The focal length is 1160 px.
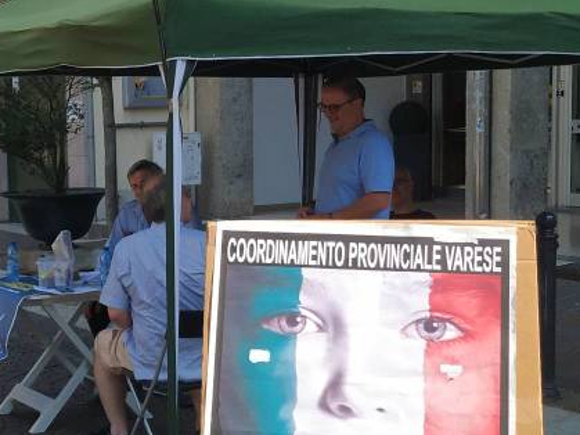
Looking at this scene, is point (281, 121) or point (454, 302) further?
point (281, 121)

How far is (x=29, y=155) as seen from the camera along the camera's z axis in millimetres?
12974

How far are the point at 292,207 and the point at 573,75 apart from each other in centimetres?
402

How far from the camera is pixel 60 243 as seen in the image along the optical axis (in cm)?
583

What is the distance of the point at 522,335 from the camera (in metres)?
2.97

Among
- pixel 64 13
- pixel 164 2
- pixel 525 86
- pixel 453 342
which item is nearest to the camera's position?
pixel 453 342

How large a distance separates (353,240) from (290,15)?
61.2 inches

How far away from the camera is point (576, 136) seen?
13731 millimetres

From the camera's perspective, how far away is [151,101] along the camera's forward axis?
47.5ft

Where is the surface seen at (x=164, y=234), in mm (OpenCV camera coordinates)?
(-549, 75, 5017)

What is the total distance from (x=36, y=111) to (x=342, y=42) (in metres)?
8.90

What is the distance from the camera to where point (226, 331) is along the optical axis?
3131mm

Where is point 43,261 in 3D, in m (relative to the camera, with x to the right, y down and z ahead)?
(-1.27, 0.23, 5.89)

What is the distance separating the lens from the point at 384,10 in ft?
14.9

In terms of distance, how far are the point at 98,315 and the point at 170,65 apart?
2.03 meters

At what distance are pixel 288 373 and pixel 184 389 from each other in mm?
2146

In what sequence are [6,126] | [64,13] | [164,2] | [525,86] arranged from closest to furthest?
[164,2] < [64,13] < [525,86] < [6,126]

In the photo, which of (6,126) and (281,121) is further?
(281,121)

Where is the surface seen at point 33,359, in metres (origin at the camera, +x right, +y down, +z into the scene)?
(-1.65, 0.92, 7.32)

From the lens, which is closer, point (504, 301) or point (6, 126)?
point (504, 301)

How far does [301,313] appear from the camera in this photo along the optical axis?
3.08m

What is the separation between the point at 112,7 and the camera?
4.61 metres

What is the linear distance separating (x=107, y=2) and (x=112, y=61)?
1.21 ft
